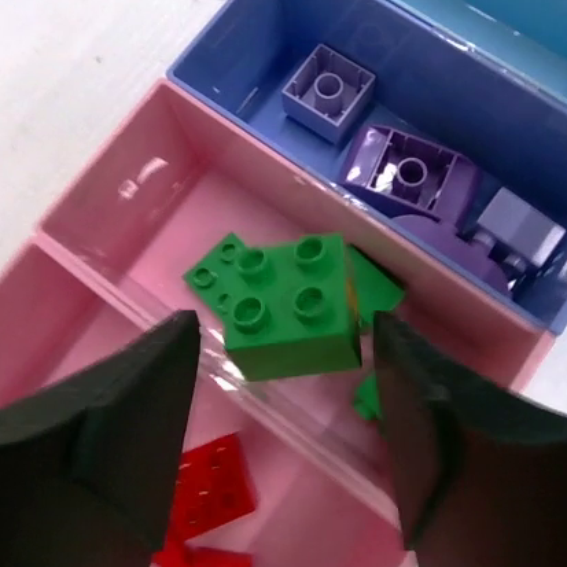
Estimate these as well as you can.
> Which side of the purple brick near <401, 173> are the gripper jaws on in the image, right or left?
left
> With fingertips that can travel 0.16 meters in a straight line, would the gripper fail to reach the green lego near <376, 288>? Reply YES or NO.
NO
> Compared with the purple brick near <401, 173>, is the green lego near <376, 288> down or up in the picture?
down
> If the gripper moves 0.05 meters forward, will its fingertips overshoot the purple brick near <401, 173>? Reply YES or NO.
NO
